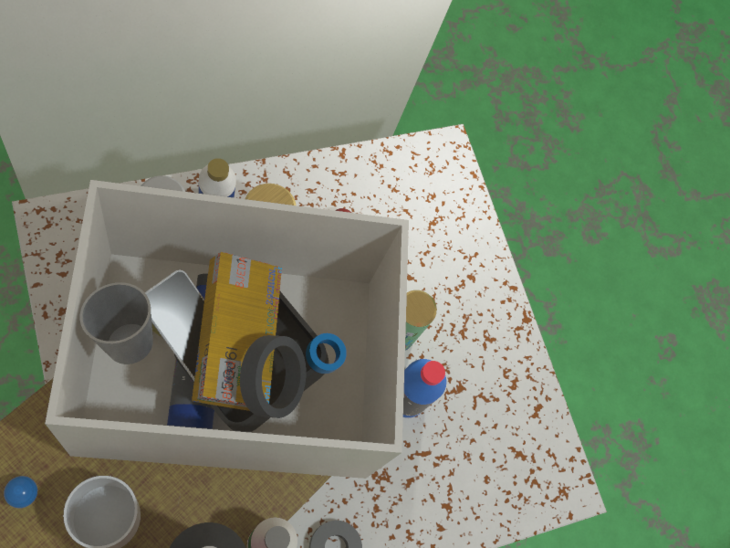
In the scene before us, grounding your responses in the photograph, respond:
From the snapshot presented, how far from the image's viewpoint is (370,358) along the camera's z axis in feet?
3.983

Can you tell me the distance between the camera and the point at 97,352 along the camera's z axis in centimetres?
118.5

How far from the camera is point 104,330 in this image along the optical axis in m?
1.054

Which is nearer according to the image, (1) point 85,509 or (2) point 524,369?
(1) point 85,509

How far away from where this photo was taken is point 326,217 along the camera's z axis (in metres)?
1.091

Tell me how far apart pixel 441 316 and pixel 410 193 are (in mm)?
211

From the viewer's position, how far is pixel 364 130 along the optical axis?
5.757 ft

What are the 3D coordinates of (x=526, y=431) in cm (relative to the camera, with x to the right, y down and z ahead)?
(24.1, 23.4, 126.8)

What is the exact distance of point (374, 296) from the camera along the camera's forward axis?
1.242 meters

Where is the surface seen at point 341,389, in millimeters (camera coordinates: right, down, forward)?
(-34, 167, 1233)

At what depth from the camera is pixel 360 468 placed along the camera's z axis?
1.114 m

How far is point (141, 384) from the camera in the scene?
3.876ft

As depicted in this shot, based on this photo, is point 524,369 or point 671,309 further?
point 671,309

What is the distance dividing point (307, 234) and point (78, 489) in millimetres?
431

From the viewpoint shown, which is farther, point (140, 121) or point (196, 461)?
point (140, 121)

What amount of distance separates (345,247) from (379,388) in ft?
0.655

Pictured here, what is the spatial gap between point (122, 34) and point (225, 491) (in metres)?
0.671

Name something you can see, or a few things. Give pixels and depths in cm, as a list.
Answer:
- cup [119, 321]: 107.0 cm
- box [234, 326]: 105.0 cm
